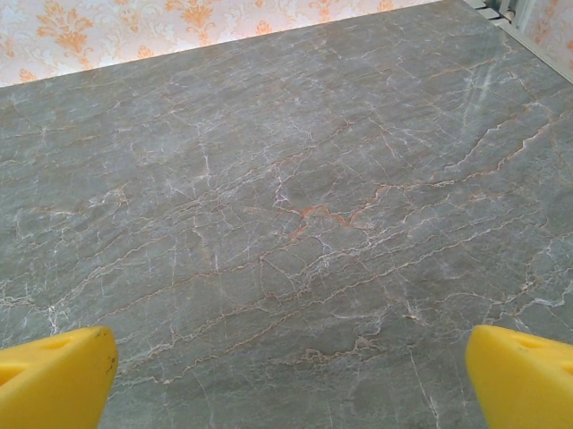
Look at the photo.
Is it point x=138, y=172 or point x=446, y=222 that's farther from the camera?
That's point x=138, y=172.
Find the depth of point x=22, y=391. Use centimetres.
It's about 6.4 cm away.
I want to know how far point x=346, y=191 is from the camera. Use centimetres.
I'd say 21.8 cm.
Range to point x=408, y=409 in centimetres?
About 13.9 cm.
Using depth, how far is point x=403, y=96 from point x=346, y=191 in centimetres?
The distance is about 11.1 cm.
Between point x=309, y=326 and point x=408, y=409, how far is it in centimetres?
It comes to 5.3 cm.
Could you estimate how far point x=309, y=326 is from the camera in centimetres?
16.6 cm or so.
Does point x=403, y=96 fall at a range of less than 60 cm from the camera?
yep
